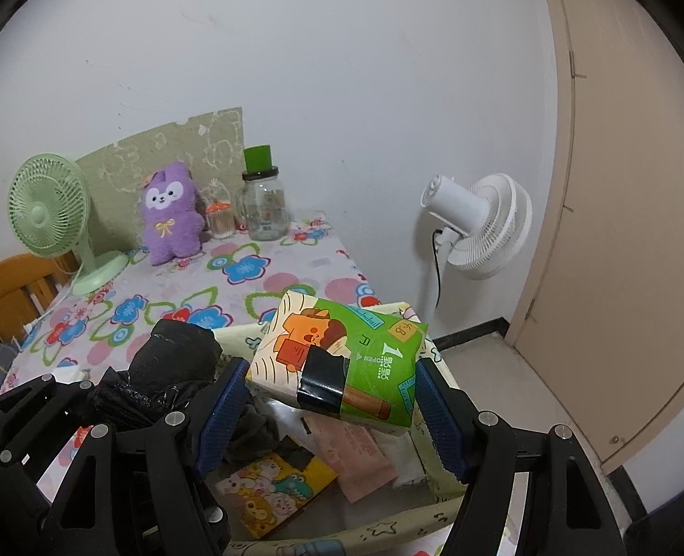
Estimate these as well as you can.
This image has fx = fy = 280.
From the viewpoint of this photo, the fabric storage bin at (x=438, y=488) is 6 inches away.
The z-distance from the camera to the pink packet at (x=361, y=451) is 7 inches.
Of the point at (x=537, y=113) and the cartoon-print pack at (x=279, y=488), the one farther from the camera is the point at (x=537, y=113).
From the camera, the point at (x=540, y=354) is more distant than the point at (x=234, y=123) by 19 inches.
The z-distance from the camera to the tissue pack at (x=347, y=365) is 4 inches.
